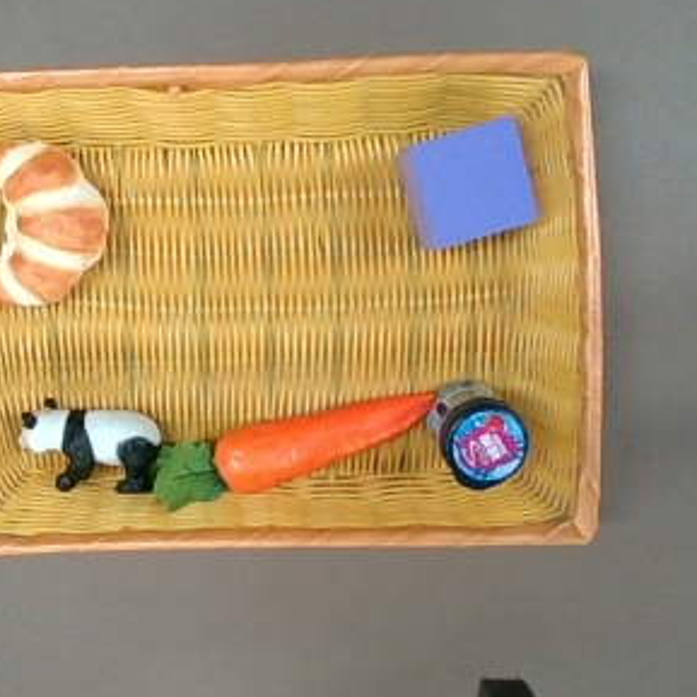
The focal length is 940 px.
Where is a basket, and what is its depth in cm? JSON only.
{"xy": [261, 288], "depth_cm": 60.0}
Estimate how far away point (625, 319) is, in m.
0.60
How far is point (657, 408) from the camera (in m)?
0.61
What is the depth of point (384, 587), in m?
0.63
